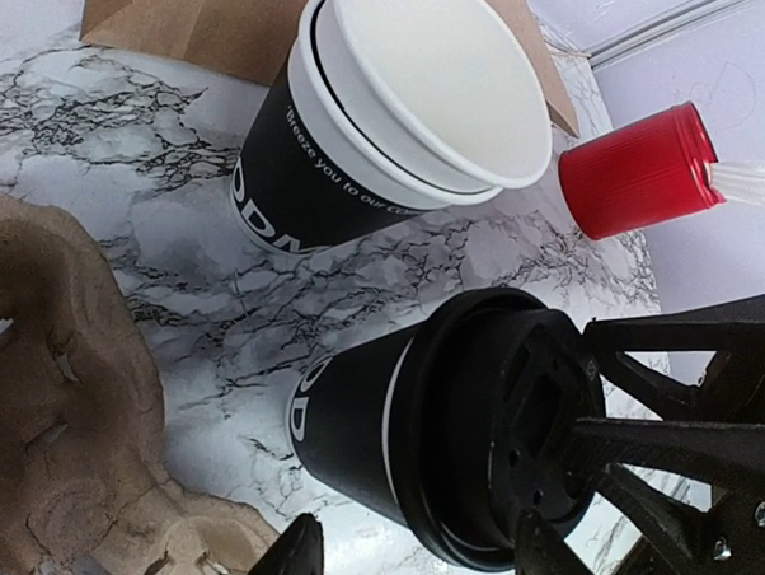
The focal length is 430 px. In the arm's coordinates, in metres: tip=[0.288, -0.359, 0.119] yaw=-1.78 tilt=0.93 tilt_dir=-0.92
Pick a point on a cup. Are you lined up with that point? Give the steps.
Cup: at (436, 421)
Spot straight below the gripper: (392, 523)
Error right in the image ≈ 0.008 m
Error up in the image ≈ 0.027 m
Image right, in the arm's axes = (cos(yaw), sin(yaw)) = (cos(-1.78), sin(-1.78)) = (-0.208, -0.978)
Image up, in the arm's axes = (-sin(yaw), cos(yaw)) = (0.978, -0.208)
Move = error right × image right + error up × image up = 0.008 × (-0.208, -0.978) + 0.027 × (0.978, -0.208) = (0.025, -0.013) m
Goal = tip + move = (0.288, -0.359) + (0.025, -0.013) = (0.313, -0.372) m
Distance to move = √(0.025² + (-0.013)²) = 0.028 m
Lined up (within 0.02 m)? 0.028 ≥ 0.02, so no
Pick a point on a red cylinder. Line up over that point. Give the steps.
Red cylinder: at (639, 176)
Spot straight below the gripper: (392, 523)
Error right in the image ≈ 0.299 m
Error up in the image ≈ 0.227 m
Image right, in the arm's axes = (cos(yaw), sin(yaw)) = (cos(-1.78), sin(-1.78)) = (-0.208, -0.978)
Image up, in the arm's axes = (-sin(yaw), cos(yaw)) = (0.978, -0.208)
Move = error right × image right + error up × image up = 0.299 × (-0.208, -0.978) + 0.227 × (0.978, -0.208) = (0.160, -0.340) m
Goal = tip + move = (0.288, -0.359) + (0.160, -0.340) = (0.448, -0.699) m
Distance to move = √(0.160² + (-0.340)²) = 0.376 m
Lined up to begin with (within 0.02 m)? 0.376 ≥ 0.02, so no
